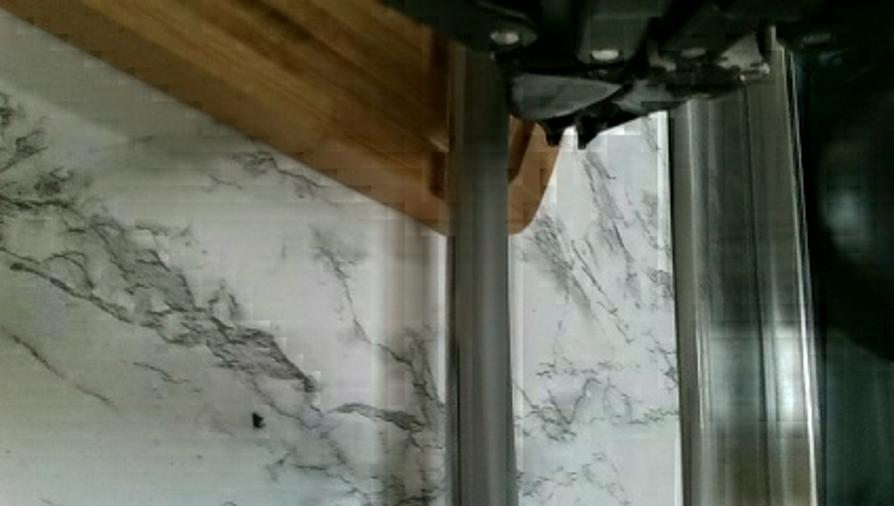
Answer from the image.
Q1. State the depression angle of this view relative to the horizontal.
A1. 47°

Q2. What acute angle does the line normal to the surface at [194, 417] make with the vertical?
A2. 0°

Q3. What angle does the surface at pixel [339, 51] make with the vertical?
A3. 89°

